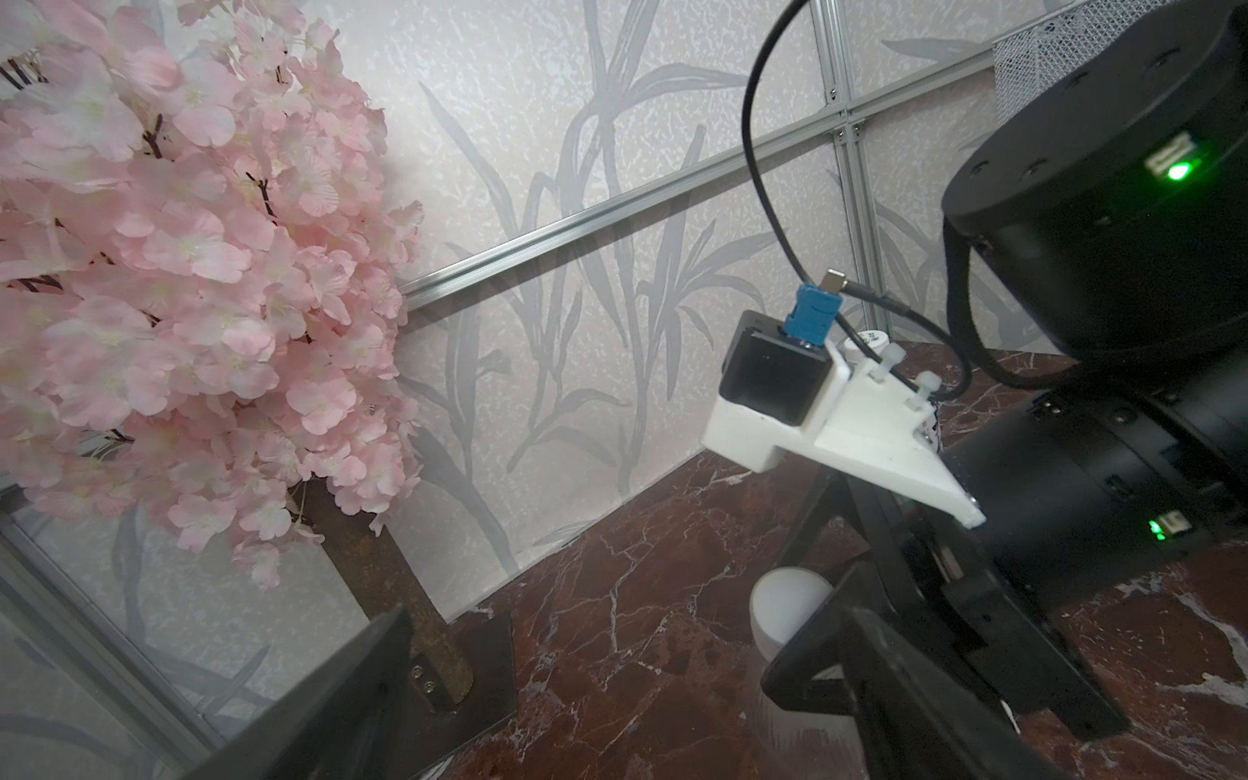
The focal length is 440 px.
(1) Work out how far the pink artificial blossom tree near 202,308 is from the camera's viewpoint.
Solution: About 9.3 in
